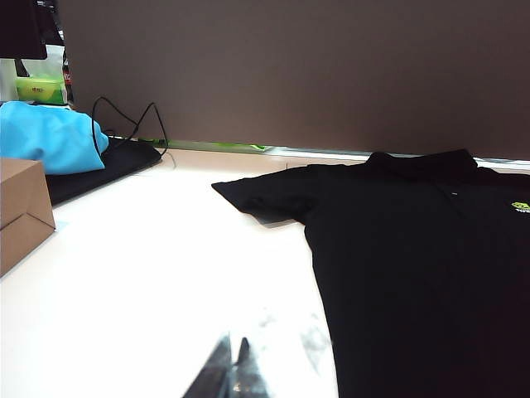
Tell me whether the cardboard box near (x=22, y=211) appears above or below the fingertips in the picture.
Above.
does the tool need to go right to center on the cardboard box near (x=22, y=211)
No.
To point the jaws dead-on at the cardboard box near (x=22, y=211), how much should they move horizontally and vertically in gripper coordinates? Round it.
Left: 26 centimetres, down: 12 centimetres.
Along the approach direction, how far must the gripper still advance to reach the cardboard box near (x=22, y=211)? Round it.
28 centimetres.
